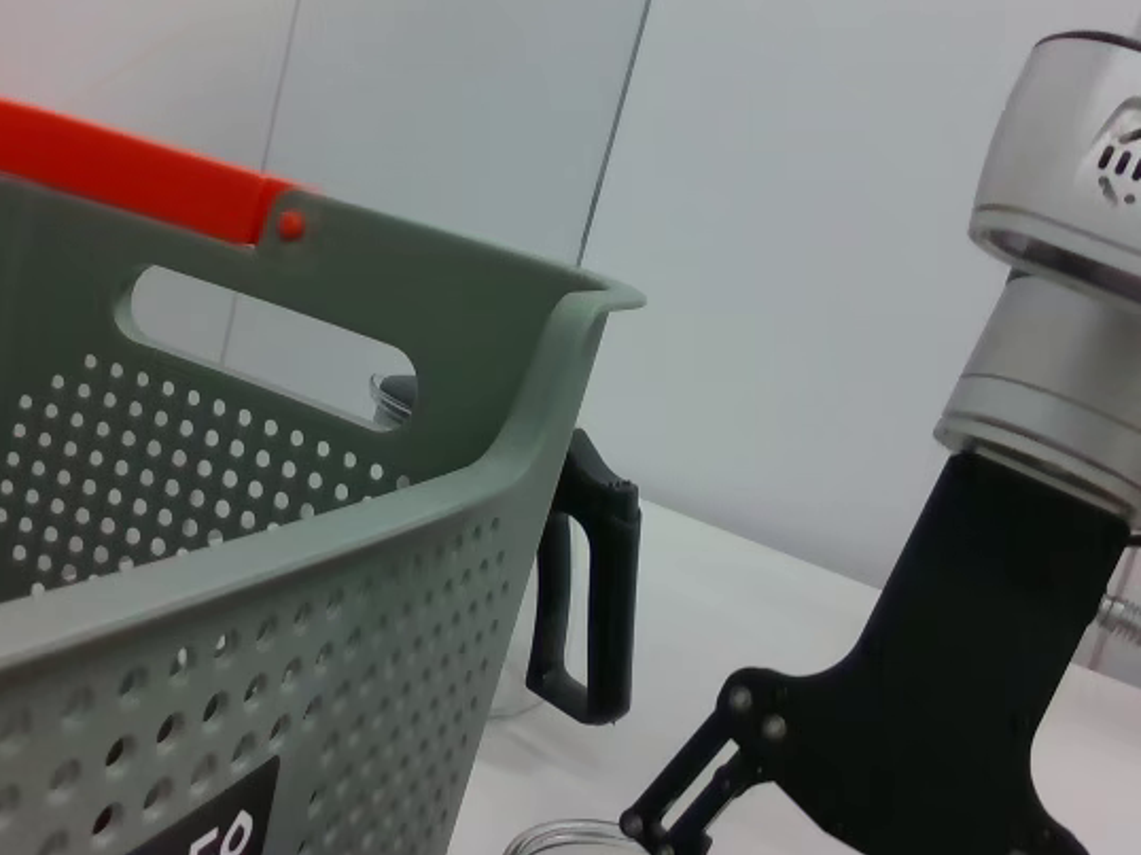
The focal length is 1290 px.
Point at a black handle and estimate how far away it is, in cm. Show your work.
Position in the image: (597, 497)
Endpoints: (575, 719), (600, 457)
Size in the image = sqrt((600 - 575)**2 + (719 - 457)**2) = 263 px
Real size ~ 10.0 cm
Depth = focal length * real size / size in the image = 1290 * 10.0 / 263 = 49.0 cm
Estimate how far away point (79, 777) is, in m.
0.171
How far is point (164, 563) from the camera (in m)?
0.172
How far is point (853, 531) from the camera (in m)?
0.878
